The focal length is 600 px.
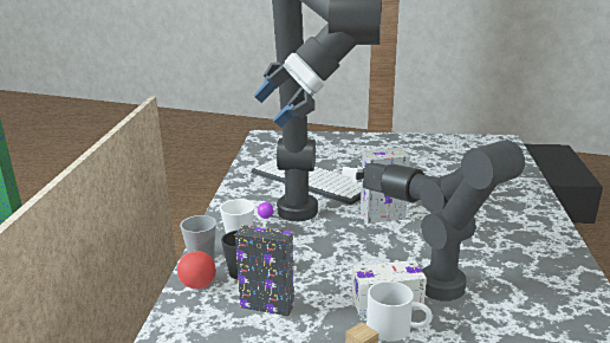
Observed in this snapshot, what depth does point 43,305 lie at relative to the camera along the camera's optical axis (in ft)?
4.553

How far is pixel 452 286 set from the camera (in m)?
1.173

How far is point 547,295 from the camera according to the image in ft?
3.951

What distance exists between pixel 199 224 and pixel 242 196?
0.304 metres

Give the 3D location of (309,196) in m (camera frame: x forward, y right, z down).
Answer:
(1.524, 0.010, 0.065)

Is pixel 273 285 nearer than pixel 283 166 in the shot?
Yes

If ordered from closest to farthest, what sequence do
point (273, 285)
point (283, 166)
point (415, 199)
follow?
point (273, 285), point (415, 199), point (283, 166)

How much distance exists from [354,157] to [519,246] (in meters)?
0.644

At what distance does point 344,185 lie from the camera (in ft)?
5.449

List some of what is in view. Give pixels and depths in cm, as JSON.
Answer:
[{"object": "mug", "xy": [393, 317], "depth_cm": 105.4}, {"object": "cube", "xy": [362, 341], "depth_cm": 101.3}, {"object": "cup", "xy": [237, 219], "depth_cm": 136.3}]

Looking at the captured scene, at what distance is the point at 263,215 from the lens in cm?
149.6

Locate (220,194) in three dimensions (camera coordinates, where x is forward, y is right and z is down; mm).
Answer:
(1652, -234, 64)

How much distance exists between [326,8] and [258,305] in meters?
0.564

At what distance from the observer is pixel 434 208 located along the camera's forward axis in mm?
1219

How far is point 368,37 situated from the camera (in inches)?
40.79

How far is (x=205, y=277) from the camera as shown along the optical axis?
1197 mm

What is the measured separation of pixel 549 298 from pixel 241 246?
2.012 ft
